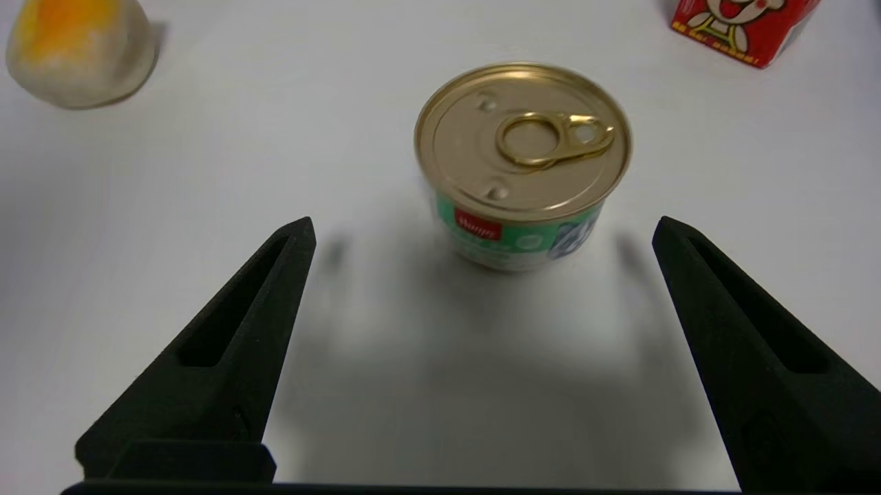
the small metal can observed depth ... 13.8 cm
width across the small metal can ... 6.4 cm
